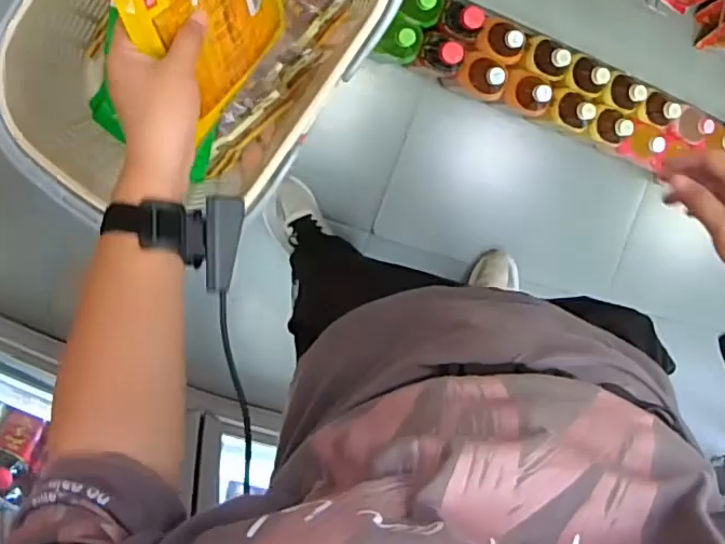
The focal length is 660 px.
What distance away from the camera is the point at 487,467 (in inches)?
12.65

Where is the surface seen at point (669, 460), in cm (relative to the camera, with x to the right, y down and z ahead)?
(17.4, 11.9, 35.2)

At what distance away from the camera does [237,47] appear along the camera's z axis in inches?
20.77

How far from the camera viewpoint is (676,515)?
0.980 feet

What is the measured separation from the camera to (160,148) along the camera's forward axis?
0.445 metres

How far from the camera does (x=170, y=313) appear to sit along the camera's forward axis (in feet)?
1.425

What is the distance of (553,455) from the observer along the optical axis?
1.072 feet

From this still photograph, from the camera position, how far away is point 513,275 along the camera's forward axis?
146.4 centimetres

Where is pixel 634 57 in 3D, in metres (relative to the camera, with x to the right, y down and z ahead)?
(0.581, -0.443, 1.276)

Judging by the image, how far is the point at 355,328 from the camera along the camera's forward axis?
60.9 cm

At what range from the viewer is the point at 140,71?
44.5cm

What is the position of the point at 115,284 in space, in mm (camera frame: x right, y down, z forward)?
(-158, 14, 408)
